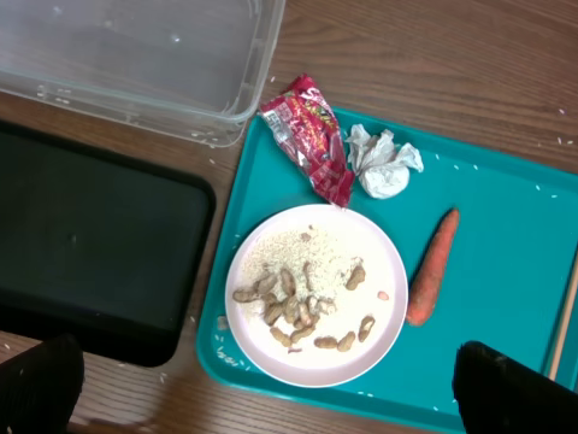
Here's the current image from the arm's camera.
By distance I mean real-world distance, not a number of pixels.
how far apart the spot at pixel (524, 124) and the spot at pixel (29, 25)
Best guess: 0.534m.
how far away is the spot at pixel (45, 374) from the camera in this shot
0.078m.
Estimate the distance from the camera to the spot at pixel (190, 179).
I'd say 0.394m.
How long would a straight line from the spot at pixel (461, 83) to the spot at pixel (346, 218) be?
Straight line: 0.201m.
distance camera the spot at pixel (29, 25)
I'd say 0.376m.
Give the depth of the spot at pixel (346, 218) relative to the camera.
It's roughly 0.401m from the lens.
